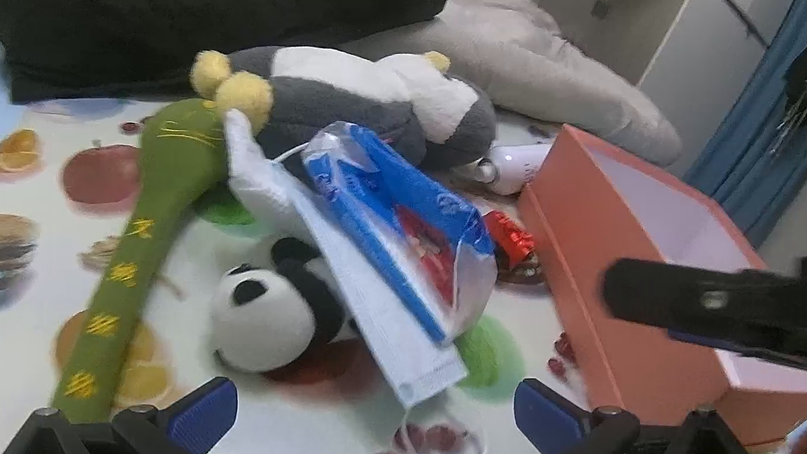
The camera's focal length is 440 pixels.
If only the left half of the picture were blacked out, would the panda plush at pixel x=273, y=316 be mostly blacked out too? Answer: yes
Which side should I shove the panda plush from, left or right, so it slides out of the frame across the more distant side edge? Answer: left
